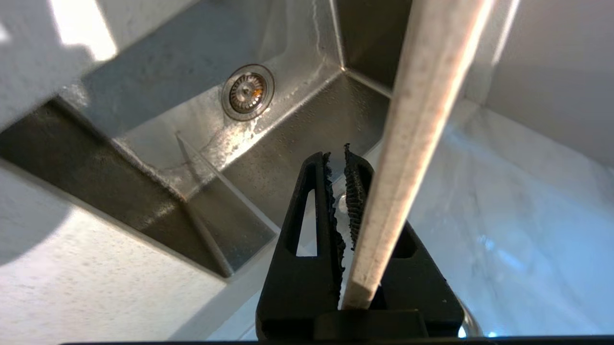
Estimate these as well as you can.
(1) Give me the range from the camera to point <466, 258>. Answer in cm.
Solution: Its depth is about 56.7 cm.
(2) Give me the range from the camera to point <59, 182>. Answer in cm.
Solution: Its depth is about 26.9 cm.
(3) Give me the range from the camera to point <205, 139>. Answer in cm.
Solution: Its depth is about 59.1 cm.
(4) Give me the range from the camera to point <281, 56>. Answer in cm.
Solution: Its depth is about 59.6 cm.
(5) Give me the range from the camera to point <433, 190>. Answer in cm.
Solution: Its depth is about 64.7 cm.
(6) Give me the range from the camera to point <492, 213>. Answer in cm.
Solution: Its depth is about 59.8 cm.
